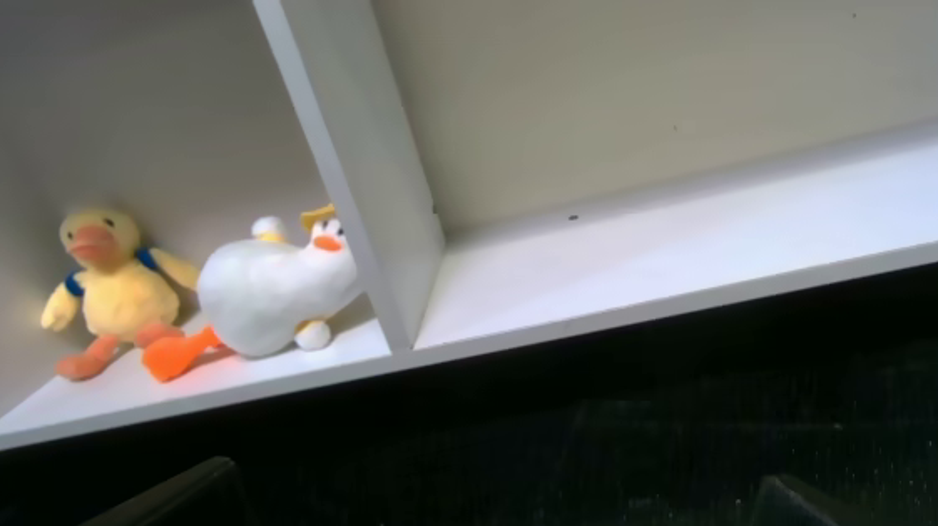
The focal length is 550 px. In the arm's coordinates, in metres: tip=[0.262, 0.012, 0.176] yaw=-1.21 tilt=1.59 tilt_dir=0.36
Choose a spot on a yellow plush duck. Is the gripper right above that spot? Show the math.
Yellow plush duck: pixel (127, 298)
Spot straight below the gripper: below the picture
Gap right in the picture ≈ -0.313 m
Gap up in the picture ≈ 0.291 m
Picture right, in the arm's axes = (cos(yaw), sin(yaw)) = (cos(-1.21), sin(-1.21)) = (0.353, -0.936)
Picture up, in the arm's axes = (-sin(yaw), cos(yaw)) = (0.936, 0.353)
Move = gap right × picture right + gap up × picture up = -0.313 × (0.353, -0.936) + 0.291 × (0.936, 0.353) = (0.162, 0.396) m
Goal = tip + move = (0.262, 0.012) + (0.162, 0.396) = (0.424, 0.408) m
Length of the move = √(0.162² + 0.396²) = 0.428 m
Lined up (within 0.02 m)? 0.428 ≥ 0.02, so no
